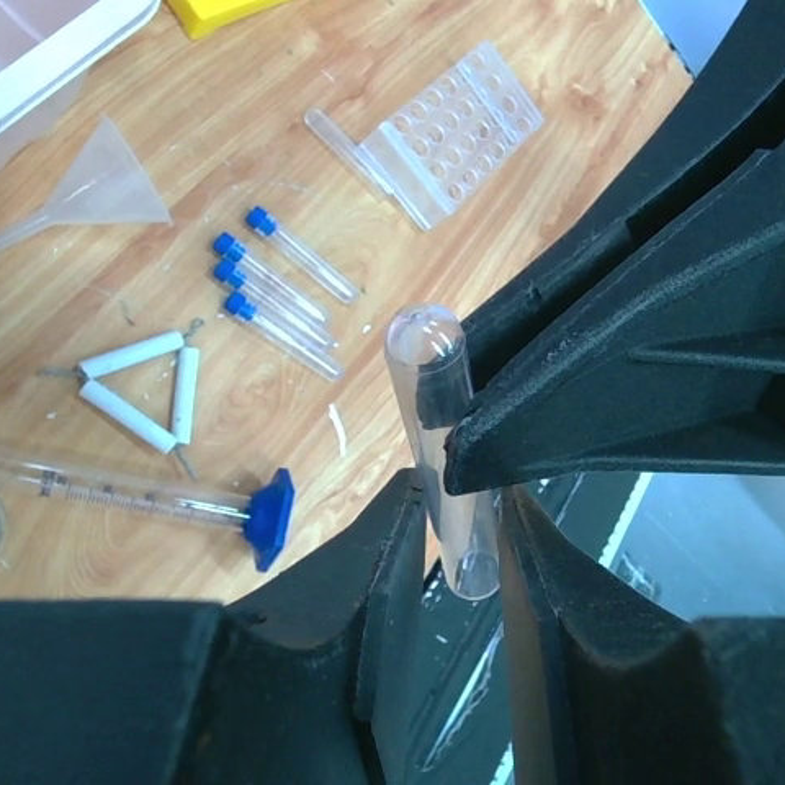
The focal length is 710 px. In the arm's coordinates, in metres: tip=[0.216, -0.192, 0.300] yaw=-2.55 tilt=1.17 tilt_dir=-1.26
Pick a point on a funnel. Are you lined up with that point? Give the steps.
Funnel: at (105, 192)
Where the gripper would land if lowered vertically: (458, 487)
Offset right in the image ≈ -0.060 m
Offset up in the image ≈ 0.171 m
Image right, in the arm's axes = (cos(yaw), sin(yaw)) = (cos(-2.55), sin(-2.55)) = (-0.830, -0.558)
Image up, in the arm's axes = (-sin(yaw), cos(yaw)) = (0.558, -0.830)
Move = offset right · image right + offset up · image up = -0.060 · (-0.830, -0.558) + 0.171 · (0.558, -0.830) = (0.145, -0.108) m
Target = tip + move = (0.216, -0.192) + (0.145, -0.108) = (0.361, -0.300) m
Distance to move = √(0.145² + (-0.108)²) = 0.181 m
Lined up (within 0.02 m)? 0.181 ≥ 0.02, so no
